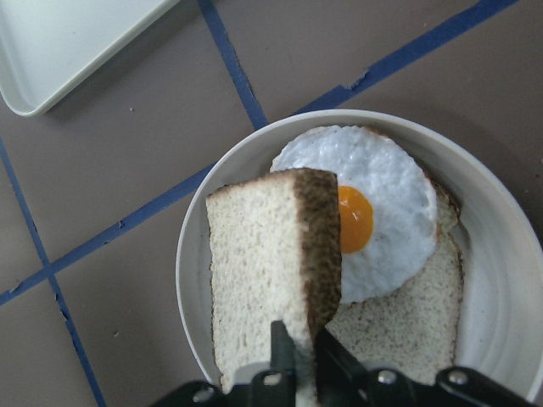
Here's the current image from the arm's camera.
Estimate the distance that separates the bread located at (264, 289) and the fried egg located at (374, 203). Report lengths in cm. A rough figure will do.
about 7 cm

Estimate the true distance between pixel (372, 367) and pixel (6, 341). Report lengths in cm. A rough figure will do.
about 40 cm

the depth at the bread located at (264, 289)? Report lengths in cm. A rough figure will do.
about 16 cm

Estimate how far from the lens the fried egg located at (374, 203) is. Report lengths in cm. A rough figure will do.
about 19 cm

